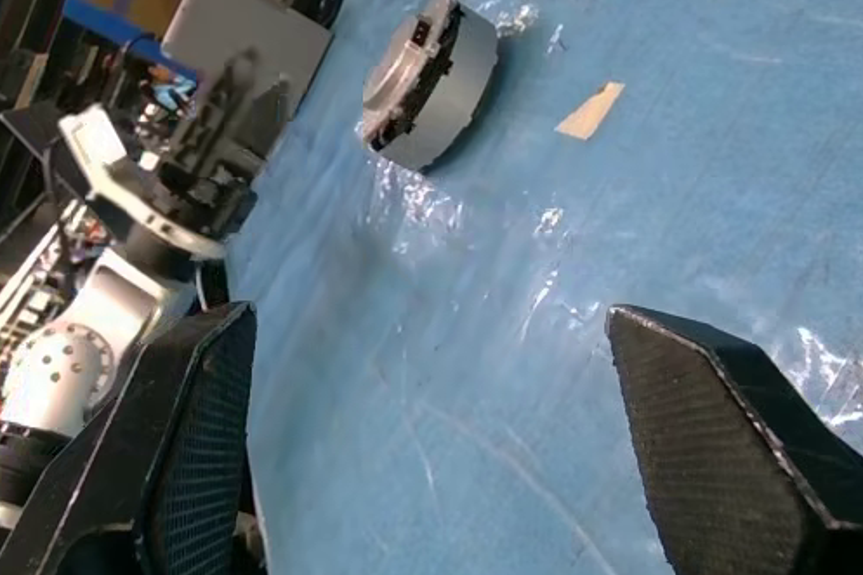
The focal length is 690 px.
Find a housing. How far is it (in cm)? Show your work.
Location: (428, 84)
Edges: (385, 158), (472, 10)
Size in the image = sqrt((472 - 385)**2 + (158 - 10)**2) = 172 px
True size ~ 8.7 cm
Depth = focal length * true size / size in the image = 690 * 8.7 / 172 = 34.9 cm
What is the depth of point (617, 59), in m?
0.266
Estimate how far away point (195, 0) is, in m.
0.802
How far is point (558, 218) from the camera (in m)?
0.257
